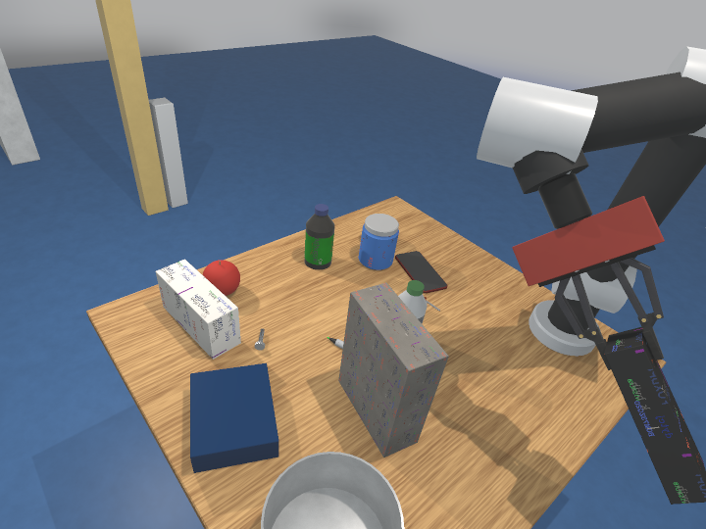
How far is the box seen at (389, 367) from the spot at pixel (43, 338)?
About 159.3 centimetres

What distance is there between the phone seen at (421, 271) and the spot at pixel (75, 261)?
About 169.2 centimetres

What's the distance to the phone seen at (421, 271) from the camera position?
About 106.5 centimetres

